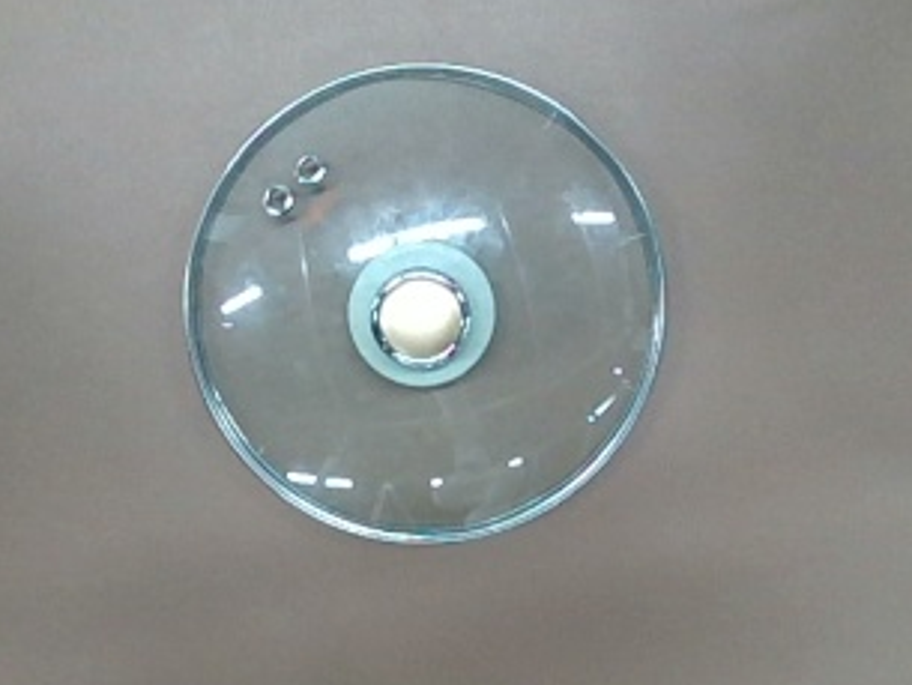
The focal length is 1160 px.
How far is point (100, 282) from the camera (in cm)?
58.2
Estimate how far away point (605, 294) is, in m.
0.581
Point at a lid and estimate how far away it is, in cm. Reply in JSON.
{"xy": [426, 285], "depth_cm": 56.1}
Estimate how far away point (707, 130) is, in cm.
57.0
